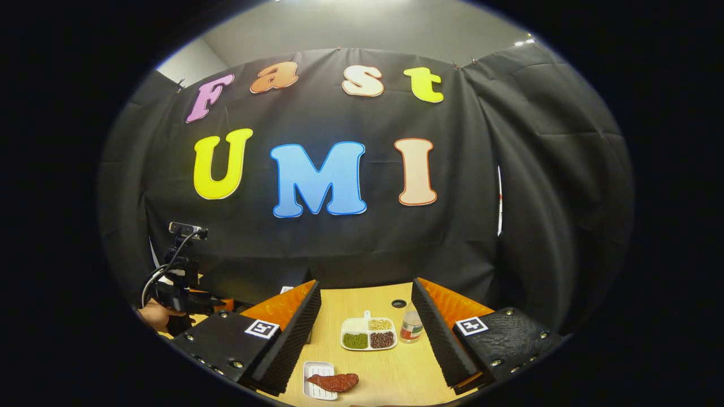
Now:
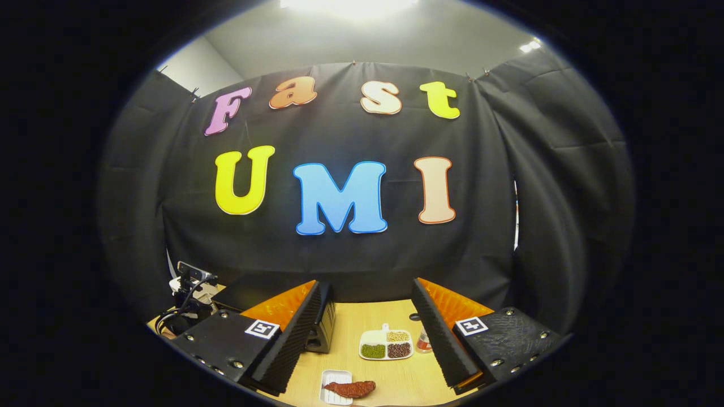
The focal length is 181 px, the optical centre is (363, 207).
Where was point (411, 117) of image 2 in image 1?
[393, 99]
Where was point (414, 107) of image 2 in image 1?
[396, 90]
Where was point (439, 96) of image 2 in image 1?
[423, 81]
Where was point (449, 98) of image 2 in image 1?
[433, 83]
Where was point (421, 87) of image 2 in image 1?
[405, 72]
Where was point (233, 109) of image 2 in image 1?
[215, 96]
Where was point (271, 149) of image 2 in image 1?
[249, 132]
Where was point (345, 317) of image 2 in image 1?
[325, 305]
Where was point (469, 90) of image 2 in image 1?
[454, 77]
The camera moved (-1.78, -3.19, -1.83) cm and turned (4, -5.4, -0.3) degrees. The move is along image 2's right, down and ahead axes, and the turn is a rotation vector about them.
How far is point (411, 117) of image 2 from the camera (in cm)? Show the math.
Match in image 1: (393, 99)
Lens distortion: too large to triangulate
Depth by eye ~ 69.7 cm
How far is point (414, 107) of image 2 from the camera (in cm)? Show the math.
Match in image 1: (396, 90)
Lens distortion: too large to triangulate
Depth by eye ~ 69.9 cm
